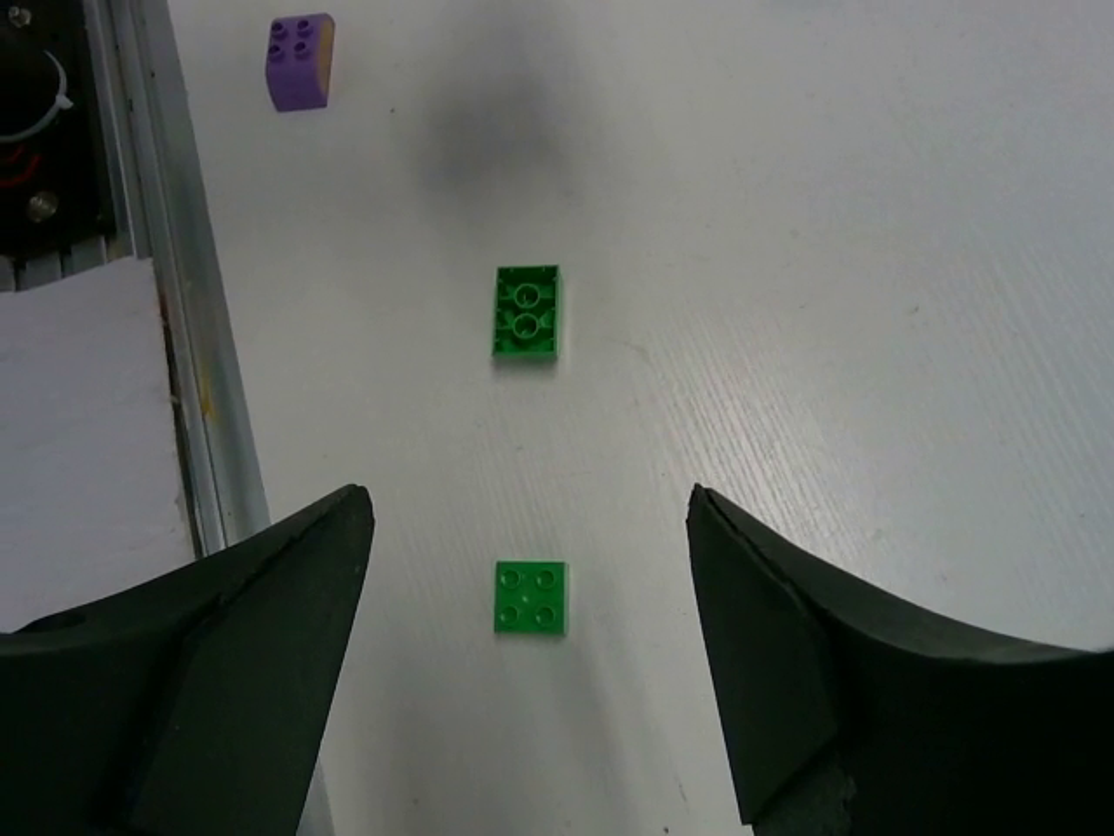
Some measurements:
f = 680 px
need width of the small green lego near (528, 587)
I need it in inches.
1.2 inches
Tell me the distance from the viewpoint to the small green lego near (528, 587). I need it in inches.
12.1 inches
